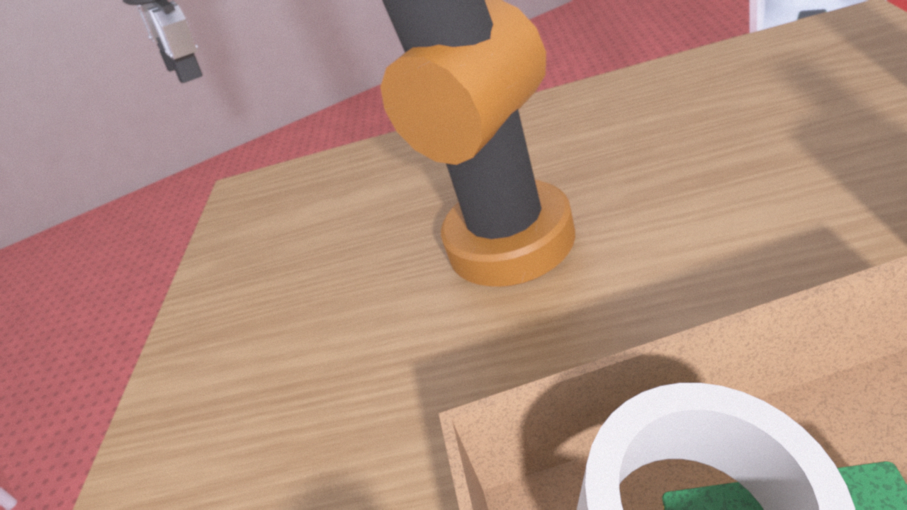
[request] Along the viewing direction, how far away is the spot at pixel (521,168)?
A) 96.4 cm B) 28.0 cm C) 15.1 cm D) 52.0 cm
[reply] D
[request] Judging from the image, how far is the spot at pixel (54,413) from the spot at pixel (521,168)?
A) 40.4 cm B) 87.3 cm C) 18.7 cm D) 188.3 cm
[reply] D
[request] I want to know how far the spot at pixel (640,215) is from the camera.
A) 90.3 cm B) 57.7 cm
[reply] B
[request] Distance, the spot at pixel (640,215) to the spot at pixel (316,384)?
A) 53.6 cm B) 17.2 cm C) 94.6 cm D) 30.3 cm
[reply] D
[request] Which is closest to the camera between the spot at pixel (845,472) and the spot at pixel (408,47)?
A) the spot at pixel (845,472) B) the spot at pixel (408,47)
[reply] A
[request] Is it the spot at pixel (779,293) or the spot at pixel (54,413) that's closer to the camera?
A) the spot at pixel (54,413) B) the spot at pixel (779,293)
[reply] B
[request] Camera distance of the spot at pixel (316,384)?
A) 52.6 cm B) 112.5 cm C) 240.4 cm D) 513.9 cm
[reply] A
